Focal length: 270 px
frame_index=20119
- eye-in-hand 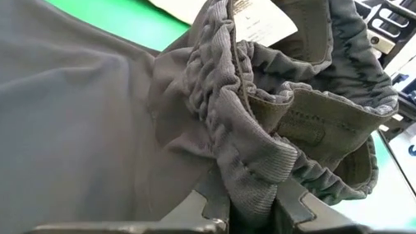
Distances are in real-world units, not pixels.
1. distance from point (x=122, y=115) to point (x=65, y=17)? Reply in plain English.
In the real scene, point (x=122, y=115) and point (x=65, y=17) are separated by 0.141 m, point to point.
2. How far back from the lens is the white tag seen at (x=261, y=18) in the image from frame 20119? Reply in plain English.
Seen from the camera, the white tag seen at (x=261, y=18) in the image from frame 20119 lies at a depth of 0.152 m.
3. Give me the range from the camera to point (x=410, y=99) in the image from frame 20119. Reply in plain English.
Relative to the camera, point (x=410, y=99) in the image from frame 20119 sits at a depth of 0.728 m.
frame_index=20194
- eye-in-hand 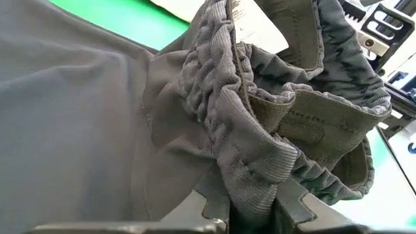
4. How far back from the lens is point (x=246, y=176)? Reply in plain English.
In this image, the depth of point (x=246, y=176) is roughly 0.074 m.
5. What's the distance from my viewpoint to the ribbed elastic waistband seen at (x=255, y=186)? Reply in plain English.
The distance from the camera to the ribbed elastic waistband seen at (x=255, y=186) is 0.072 m.
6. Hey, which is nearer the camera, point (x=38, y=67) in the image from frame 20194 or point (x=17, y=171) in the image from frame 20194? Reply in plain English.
Between point (x=38, y=67) in the image from frame 20194 and point (x=17, y=171) in the image from frame 20194, the lens is nearest to point (x=17, y=171) in the image from frame 20194.
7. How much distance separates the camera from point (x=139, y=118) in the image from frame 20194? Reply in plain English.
Judging by eye, point (x=139, y=118) in the image from frame 20194 is 0.242 m from the camera.
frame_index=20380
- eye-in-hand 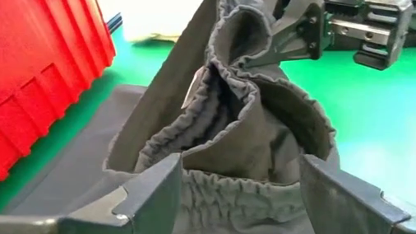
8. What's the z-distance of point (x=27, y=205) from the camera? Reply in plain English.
In camera coordinates, point (x=27, y=205) has a depth of 0.265 m.
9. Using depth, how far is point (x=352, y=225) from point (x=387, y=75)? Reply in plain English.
The 3D distance between point (x=352, y=225) and point (x=387, y=75) comes to 0.388 m.
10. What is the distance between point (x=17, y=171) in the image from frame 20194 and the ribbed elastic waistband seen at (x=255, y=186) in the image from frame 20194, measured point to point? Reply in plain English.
Measured point to point, point (x=17, y=171) in the image from frame 20194 and the ribbed elastic waistband seen at (x=255, y=186) in the image from frame 20194 are 0.166 m apart.
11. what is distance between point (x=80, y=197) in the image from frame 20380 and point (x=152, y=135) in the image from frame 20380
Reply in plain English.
The estimated distance from point (x=152, y=135) in the image from frame 20380 to point (x=80, y=197) in the image from frame 20380 is 0.117 m.
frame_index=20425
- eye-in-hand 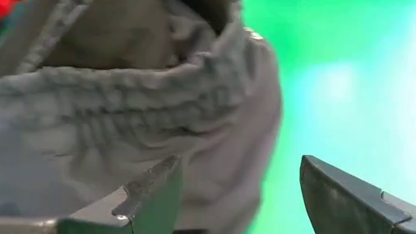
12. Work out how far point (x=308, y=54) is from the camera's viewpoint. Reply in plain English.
The picture puts point (x=308, y=54) at a depth of 0.274 m.
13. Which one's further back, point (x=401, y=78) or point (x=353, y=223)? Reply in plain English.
Between point (x=401, y=78) and point (x=353, y=223), the object deeper in the scene is point (x=401, y=78).
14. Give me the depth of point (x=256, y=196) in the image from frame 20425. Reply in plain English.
Relative to the camera, point (x=256, y=196) in the image from frame 20425 sits at a depth of 0.175 m.
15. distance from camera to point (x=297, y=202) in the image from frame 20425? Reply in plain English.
Point (x=297, y=202) in the image from frame 20425 lies at roughly 0.177 m from the camera.
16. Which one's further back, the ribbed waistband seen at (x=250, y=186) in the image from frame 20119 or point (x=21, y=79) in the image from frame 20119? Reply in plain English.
Comparing point (x=21, y=79) in the image from frame 20119 and the ribbed waistband seen at (x=250, y=186) in the image from frame 20119, the more distant object is point (x=21, y=79) in the image from frame 20119.
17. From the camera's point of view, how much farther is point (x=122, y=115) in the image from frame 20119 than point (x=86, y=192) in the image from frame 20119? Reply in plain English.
The difference in camera distance, point (x=122, y=115) in the image from frame 20119 minus point (x=86, y=192) in the image from frame 20119, is 0.055 m.
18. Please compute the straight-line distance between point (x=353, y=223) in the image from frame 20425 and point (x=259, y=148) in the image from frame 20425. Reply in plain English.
The 3D distance between point (x=353, y=223) in the image from frame 20425 and point (x=259, y=148) in the image from frame 20425 comes to 0.125 m.
